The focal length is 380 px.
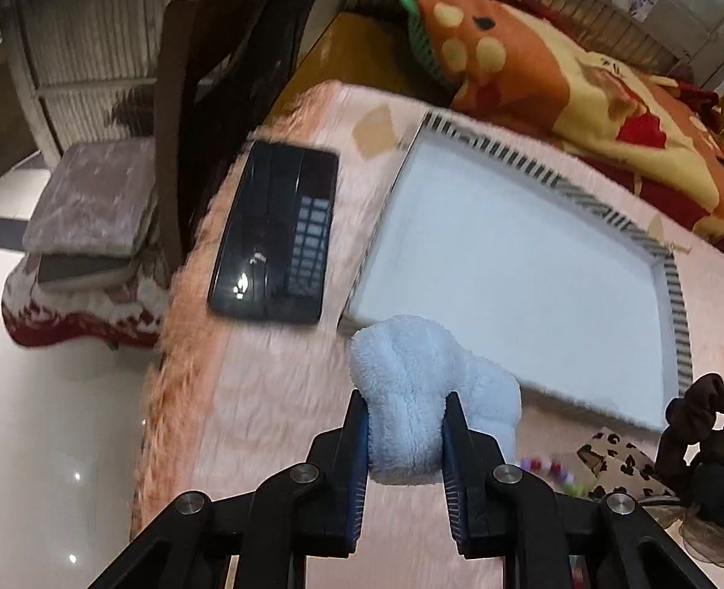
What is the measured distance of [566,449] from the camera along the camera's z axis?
0.24 meters

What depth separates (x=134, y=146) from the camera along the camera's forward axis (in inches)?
23.74

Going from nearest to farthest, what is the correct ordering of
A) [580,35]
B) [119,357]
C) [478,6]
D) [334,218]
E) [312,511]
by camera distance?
[312,511] < [334,218] < [478,6] < [580,35] < [119,357]

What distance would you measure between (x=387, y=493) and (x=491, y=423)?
0.389 feet

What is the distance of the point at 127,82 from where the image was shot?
25.02 inches

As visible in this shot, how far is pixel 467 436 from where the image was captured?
9.0cm

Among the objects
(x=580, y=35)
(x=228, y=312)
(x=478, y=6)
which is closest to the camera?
(x=228, y=312)

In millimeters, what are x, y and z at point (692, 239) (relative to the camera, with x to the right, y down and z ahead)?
(476, -90, 388)

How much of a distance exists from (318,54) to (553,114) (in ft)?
0.96

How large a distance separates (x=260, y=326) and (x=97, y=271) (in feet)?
1.66

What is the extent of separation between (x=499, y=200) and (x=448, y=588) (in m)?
0.32

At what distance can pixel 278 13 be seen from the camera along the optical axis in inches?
20.60

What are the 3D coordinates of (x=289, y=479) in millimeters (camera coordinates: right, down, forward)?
(-17, 40, 74)

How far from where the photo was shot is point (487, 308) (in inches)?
10.84

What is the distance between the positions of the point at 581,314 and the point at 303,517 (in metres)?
0.31

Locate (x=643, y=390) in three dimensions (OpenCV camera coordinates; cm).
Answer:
(26.4, 8.8, 27.4)

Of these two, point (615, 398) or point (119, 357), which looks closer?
point (615, 398)

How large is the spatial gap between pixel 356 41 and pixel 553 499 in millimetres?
552

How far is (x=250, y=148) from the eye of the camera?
29.3cm

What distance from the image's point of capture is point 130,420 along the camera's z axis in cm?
83.2

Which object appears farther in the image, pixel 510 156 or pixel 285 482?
pixel 510 156

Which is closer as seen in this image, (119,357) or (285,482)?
(285,482)

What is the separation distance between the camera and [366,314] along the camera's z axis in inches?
9.90
